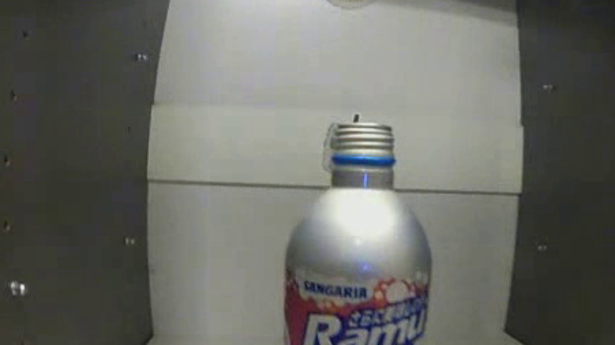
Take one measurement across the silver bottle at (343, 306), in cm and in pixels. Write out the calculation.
Real size ≈ 5.6 cm
Edges: (283, 304), (429, 311)
Size in pixels = √((429 - 283)² + (311 - 304)²) = 146 px
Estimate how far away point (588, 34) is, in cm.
27.5
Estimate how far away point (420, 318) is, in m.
0.16
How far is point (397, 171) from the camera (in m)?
0.35
